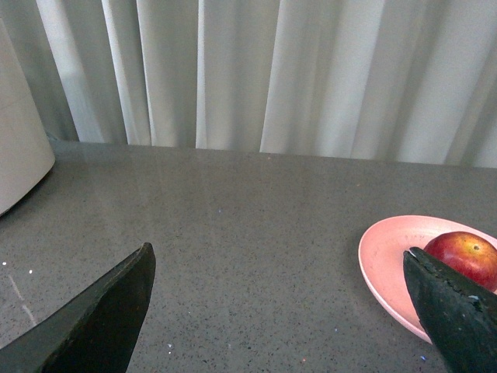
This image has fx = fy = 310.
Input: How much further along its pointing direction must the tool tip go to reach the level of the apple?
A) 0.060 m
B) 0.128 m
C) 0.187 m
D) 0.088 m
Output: C
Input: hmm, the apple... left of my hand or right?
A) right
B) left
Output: A
